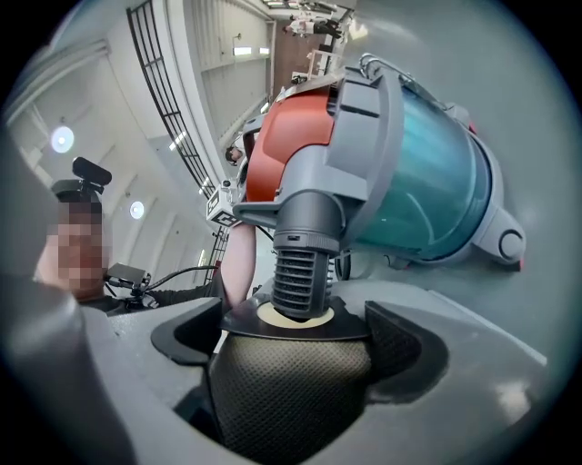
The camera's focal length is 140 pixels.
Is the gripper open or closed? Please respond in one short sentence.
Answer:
The gripper appears to be open.
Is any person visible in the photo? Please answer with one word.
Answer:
Yes
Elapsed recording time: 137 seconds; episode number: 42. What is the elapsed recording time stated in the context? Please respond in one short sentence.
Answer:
The elapsed recording time is 137 seconds.
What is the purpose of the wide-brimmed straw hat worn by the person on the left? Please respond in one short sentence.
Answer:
The person on the left is not wearing a straw hat, but has dark headgear with a device mounted on it.
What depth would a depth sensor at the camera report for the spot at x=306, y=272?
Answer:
0.10 m.
